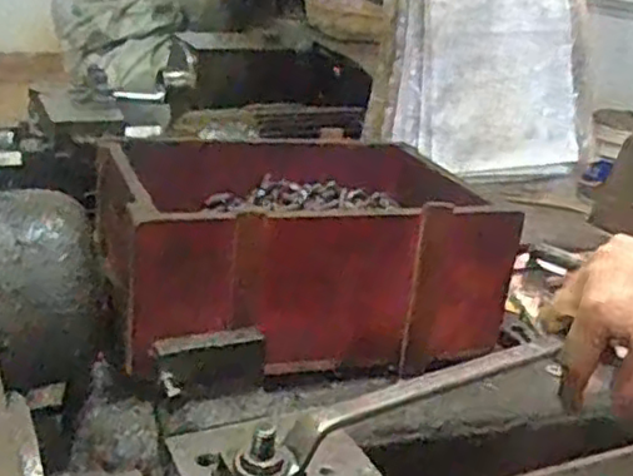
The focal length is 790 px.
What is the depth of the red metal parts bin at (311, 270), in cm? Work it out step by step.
Edge pixels: (99, 241), (520, 241)
True size ~ 42.1 cm
Size in pixels = 520 - 99 = 421 px
Distance = focal length * true size / size in pixels = 790 * 42.1 / 421 = 79.0 cm
